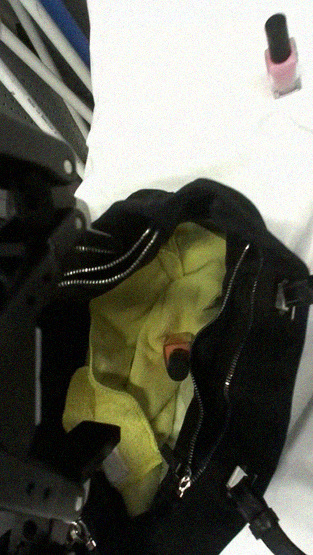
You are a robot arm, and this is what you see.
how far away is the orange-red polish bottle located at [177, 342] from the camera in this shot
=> 0.301 metres
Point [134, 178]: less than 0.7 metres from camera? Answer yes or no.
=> yes
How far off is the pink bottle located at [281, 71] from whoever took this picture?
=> 0.296 metres
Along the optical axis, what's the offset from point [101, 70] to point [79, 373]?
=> -0.144 metres
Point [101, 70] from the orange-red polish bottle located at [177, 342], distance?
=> 0.382 metres
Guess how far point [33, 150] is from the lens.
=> 0.092 metres
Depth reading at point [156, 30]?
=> 0.393 metres
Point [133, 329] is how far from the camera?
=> 0.322 metres
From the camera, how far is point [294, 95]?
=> 0.311 metres
